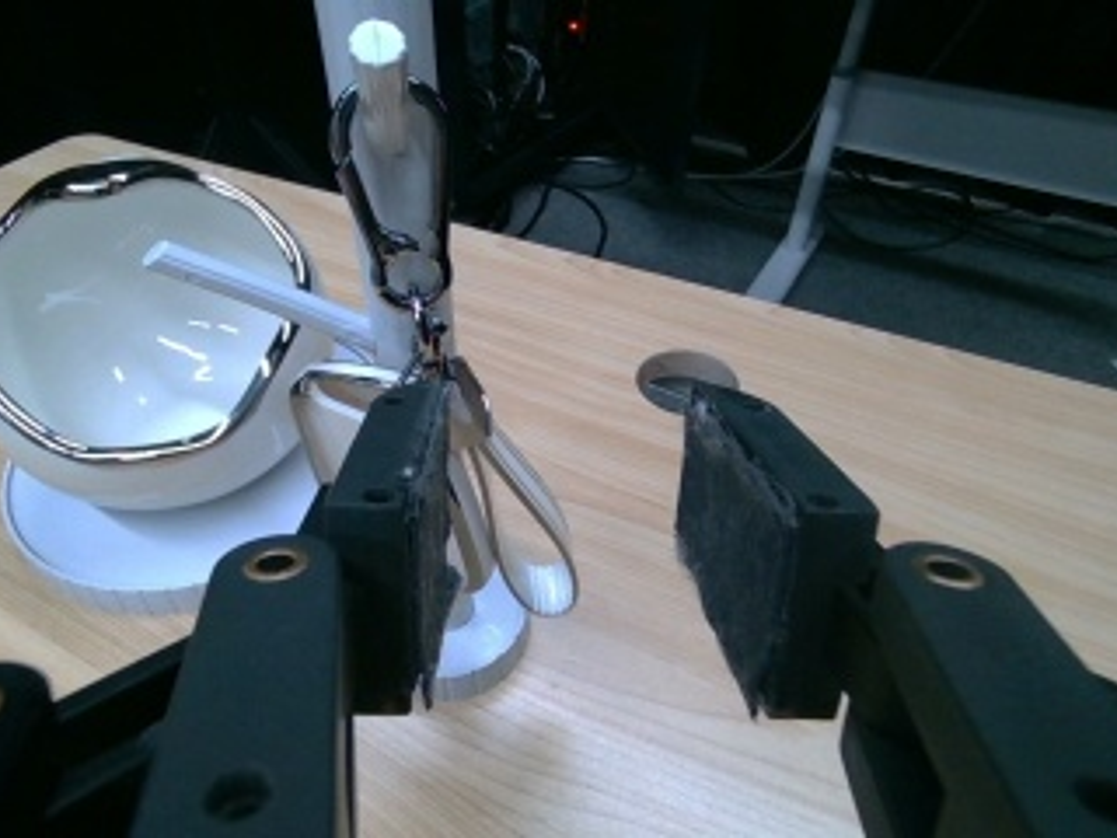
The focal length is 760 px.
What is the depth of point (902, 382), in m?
0.370
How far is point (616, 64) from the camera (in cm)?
171.9
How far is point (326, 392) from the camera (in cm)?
17.6
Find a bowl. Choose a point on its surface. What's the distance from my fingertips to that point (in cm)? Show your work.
Where the fingertips would meet: at (564, 462), depth ~ 11.2 cm
Bowl: at (127, 375), depth ~ 32.3 cm
Ahead = object depth - fingertip depth = 32.3 - 11.2 = 21.1 cm
Right of the fingertips ~ -17.0 cm
Down from the fingertips ~ -2.5 cm
Total distance = sqrt(ahead**2 + right**2 + down**2) = sqrt(21.1**2 + (-17.0)**2 + (-2.5)**2) = 27.2 cm
